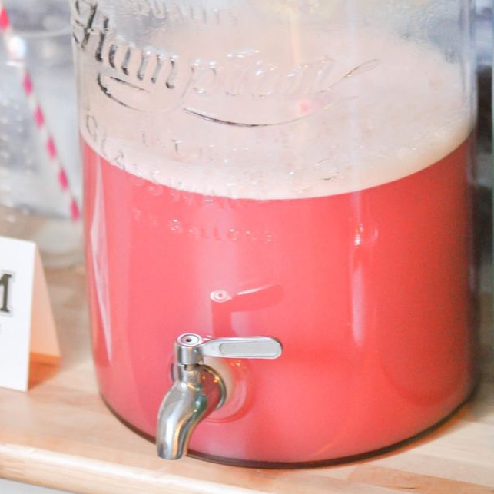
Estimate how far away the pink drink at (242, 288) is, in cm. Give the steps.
Opposite edges: (90, 305), (472, 305)
True span ≈ 18.0 cm
Span in pixels = 472 - 90 = 382 px
Focal length ≈ 2530 px
Depth = focal length × true span / span in pixels = 2530 × 18.0 / 382 = 119.2 cm
